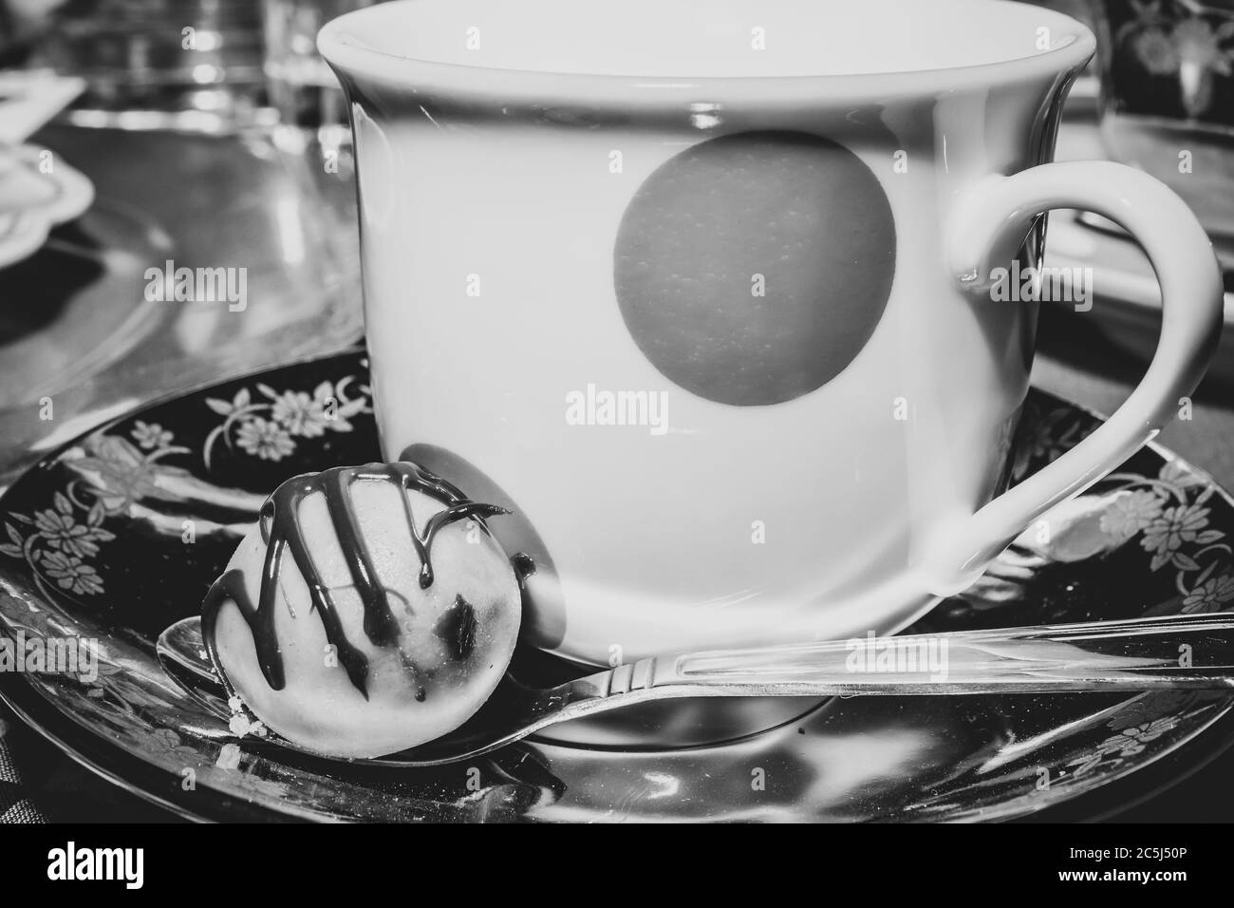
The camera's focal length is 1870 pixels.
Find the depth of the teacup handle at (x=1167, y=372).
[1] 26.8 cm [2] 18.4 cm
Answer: 2
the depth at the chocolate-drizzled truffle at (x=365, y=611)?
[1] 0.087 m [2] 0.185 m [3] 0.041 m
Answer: 2
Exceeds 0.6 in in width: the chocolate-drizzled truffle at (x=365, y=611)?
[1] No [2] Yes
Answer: 2
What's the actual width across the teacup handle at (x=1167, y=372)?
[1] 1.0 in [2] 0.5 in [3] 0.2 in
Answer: 1
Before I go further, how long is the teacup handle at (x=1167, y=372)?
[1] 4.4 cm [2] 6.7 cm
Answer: 1
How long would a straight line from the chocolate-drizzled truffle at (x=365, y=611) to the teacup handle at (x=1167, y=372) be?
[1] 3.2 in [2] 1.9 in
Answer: 1
